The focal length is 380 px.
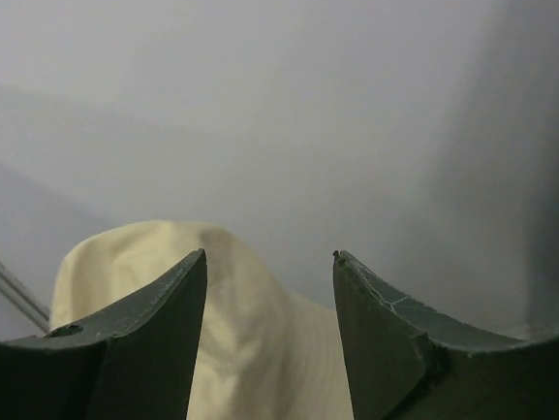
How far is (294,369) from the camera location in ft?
0.777

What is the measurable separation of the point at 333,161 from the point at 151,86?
10.12 inches

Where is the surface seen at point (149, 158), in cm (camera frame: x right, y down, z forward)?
(-19.1, -7.5, 55.4)

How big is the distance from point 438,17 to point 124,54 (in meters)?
0.368

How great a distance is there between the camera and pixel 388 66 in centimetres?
43.3

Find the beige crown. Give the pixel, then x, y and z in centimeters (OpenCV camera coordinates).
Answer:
(245, 373), at (-1.9, 9.0, 20.6)

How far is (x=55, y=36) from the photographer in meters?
0.477

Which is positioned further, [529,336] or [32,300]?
[32,300]

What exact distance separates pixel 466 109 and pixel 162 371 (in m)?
0.465

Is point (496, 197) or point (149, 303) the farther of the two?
point (496, 197)

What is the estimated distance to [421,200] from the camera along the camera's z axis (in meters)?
0.522

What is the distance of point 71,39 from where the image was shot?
0.475 m

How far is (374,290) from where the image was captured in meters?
0.101

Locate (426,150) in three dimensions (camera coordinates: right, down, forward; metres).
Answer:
(0.186, -0.075, 0.482)

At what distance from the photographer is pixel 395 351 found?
0.074 meters

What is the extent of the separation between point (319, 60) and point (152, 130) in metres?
0.247

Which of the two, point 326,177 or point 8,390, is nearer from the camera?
point 8,390

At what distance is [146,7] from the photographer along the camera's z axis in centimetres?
43.7
